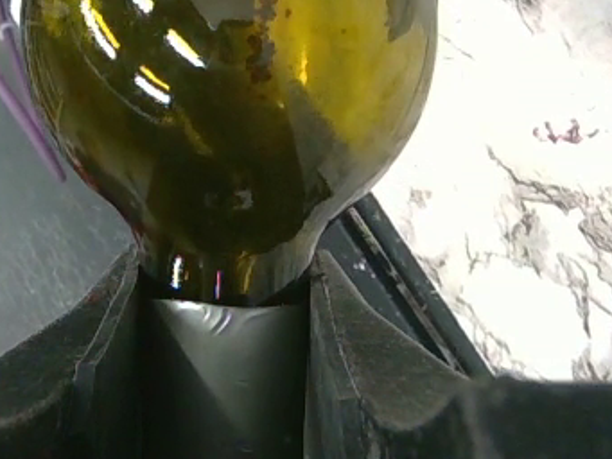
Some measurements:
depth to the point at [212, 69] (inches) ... 3.8
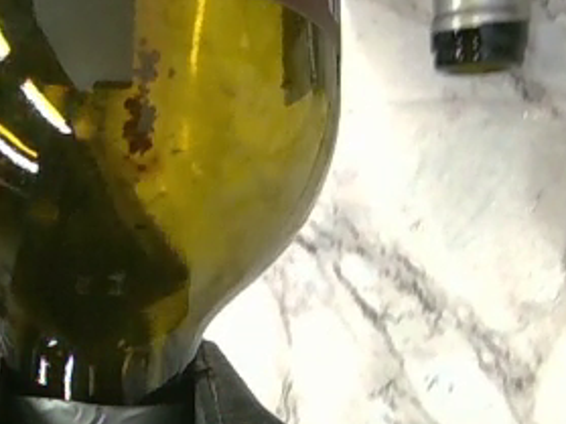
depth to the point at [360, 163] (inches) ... 12.7
